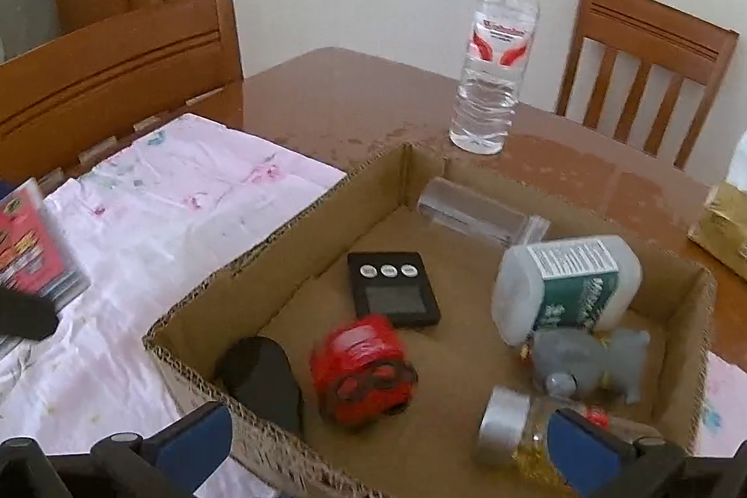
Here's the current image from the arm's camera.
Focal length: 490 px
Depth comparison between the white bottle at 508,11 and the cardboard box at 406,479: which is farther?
The white bottle
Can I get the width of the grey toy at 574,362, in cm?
3 cm
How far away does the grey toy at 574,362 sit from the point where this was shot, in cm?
25 cm
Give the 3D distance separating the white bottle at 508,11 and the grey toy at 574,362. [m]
0.32 m
